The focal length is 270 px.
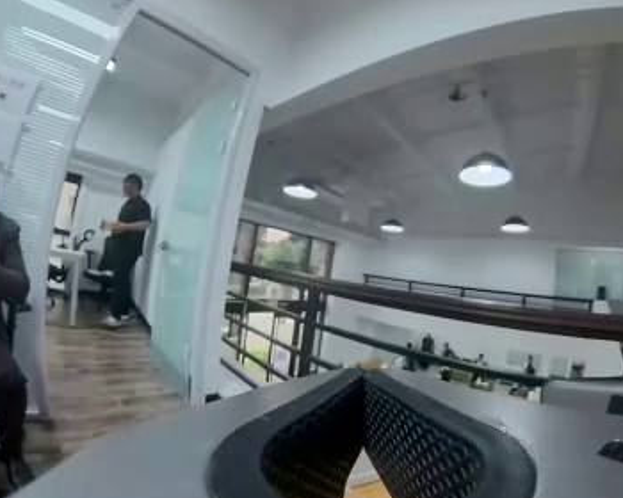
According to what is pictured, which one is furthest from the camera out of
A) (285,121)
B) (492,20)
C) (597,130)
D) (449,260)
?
(449,260)

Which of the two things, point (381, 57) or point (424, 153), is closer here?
point (381, 57)

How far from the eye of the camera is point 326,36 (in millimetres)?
1549

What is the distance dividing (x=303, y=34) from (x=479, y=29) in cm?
147.8

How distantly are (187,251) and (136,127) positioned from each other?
2939 millimetres

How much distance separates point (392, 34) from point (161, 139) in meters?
3.79

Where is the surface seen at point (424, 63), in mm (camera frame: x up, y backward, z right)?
(915, -1077, 523)

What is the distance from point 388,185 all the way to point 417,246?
63.88 inches

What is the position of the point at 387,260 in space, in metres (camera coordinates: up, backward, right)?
(-0.299, -6.571, 1.887)

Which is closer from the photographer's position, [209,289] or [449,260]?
[209,289]

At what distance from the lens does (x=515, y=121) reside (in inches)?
109.14

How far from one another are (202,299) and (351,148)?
377.3 centimetres

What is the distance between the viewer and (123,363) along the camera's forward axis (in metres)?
1.94

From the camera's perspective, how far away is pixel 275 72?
1805 mm

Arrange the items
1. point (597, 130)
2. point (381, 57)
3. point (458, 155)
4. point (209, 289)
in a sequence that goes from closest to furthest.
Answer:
point (381, 57)
point (209, 289)
point (597, 130)
point (458, 155)

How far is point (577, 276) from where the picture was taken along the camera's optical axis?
12.891 feet

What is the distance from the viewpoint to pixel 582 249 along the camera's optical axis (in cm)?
390.4

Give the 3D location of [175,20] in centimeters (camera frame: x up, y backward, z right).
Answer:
(135.7, -128.4, -87.6)

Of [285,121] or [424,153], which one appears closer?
[285,121]

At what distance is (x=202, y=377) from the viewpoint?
162.7 centimetres

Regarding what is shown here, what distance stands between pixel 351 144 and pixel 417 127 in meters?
1.23

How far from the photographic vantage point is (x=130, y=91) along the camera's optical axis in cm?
324.1

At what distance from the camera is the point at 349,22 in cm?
140.8
